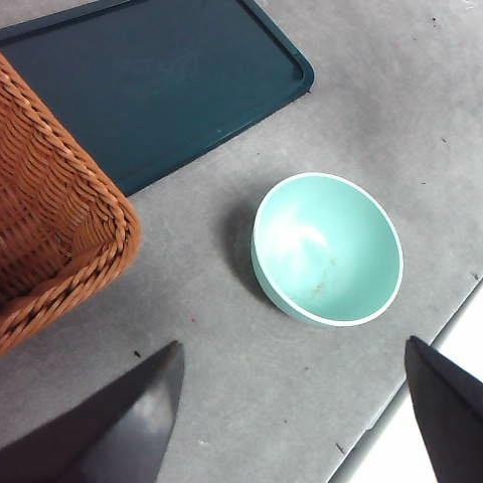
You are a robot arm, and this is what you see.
| gripper-closest of the dark tray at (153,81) and the wicker basket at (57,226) | the wicker basket |
